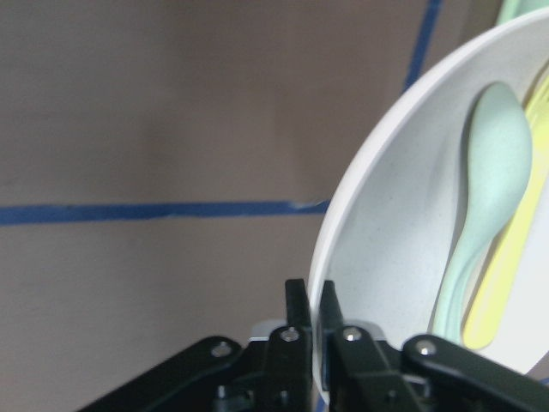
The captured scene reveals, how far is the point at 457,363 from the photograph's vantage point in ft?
0.32

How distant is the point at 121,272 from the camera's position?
0.24 m

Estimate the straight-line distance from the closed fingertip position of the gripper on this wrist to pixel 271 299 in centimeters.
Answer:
13.5

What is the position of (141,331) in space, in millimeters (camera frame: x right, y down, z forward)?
(-93, 84, 264)

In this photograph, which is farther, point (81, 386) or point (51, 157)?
point (81, 386)

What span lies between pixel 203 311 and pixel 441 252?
163mm

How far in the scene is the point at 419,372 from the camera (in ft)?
0.33

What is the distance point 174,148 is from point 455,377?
6.98 inches

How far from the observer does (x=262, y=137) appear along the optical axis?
0.24m

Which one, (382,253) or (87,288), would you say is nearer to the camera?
(382,253)

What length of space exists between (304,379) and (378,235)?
0.285ft

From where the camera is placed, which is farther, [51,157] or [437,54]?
[437,54]

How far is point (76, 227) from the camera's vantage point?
22.2cm

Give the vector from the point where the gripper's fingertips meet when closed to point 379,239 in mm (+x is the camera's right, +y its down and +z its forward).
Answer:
(29, -25, 5)

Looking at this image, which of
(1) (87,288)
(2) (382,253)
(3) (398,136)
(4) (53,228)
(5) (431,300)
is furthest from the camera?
(1) (87,288)

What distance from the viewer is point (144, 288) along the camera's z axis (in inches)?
9.92

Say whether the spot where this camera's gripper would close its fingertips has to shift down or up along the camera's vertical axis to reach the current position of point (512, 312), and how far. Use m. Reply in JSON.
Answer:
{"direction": "down", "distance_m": 0.021}

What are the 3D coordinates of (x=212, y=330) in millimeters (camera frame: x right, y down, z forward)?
(-49, 89, 284)

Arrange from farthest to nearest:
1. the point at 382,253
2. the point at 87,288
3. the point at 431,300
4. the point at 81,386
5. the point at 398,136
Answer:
the point at 81,386, the point at 87,288, the point at 431,300, the point at 382,253, the point at 398,136

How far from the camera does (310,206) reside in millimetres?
269

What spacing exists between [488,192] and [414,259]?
1.64 inches

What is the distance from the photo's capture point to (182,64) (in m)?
0.20

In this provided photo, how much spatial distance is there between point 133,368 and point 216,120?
7.08 inches

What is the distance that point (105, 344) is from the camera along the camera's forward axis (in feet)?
0.85

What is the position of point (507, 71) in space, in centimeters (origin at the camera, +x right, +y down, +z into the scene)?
(8.7, -5.1, 15.4)

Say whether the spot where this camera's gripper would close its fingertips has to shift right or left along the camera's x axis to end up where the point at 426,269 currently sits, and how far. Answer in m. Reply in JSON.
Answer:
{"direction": "right", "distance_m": 0.055}

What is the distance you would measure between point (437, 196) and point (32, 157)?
194 millimetres
